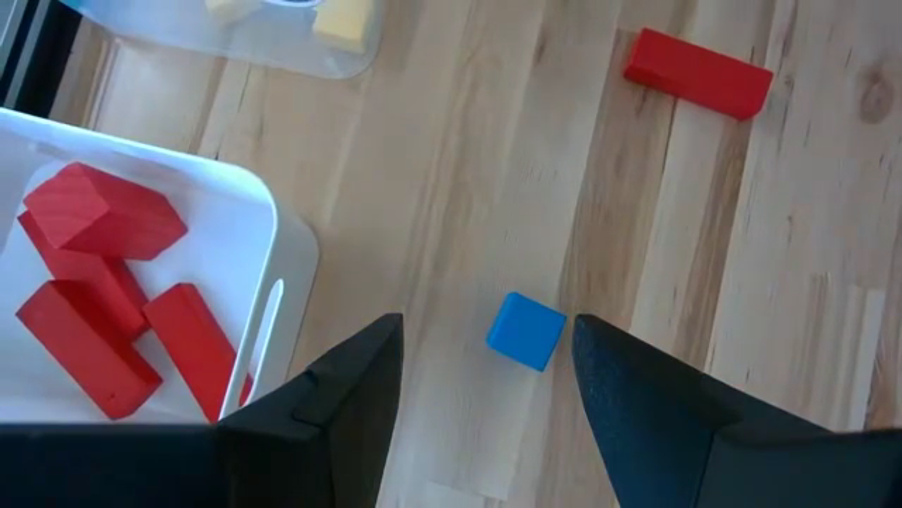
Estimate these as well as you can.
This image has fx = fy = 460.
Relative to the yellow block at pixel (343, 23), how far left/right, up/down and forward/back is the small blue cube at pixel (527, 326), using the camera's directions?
right by 10.0 cm, down by 16.7 cm, back by 3.1 cm
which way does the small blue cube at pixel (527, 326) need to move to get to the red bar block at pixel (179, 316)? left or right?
left
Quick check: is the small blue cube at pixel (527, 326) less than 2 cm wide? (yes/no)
no
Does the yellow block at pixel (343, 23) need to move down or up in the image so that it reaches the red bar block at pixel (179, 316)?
down
